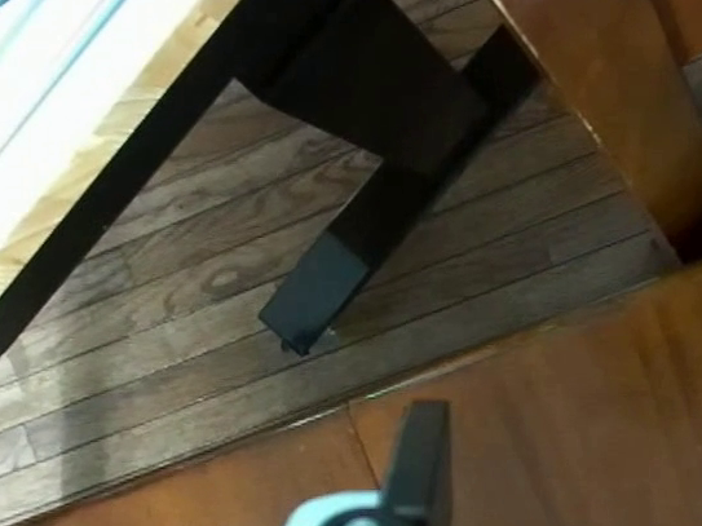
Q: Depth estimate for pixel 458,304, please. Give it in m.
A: 1.27 m
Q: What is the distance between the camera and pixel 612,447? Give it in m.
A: 0.40 m
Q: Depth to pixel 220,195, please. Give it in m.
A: 1.35 m
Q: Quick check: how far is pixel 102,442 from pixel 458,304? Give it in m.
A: 0.55 m
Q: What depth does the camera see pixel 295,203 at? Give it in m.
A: 1.32 m
